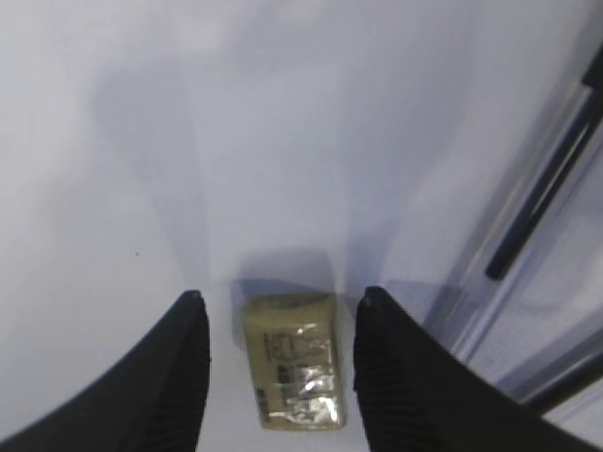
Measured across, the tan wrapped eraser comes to 0.9 inches.
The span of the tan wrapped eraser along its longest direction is 1.3 inches.
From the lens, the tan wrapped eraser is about 4.8 inches away.
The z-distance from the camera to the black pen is 4.4 inches.
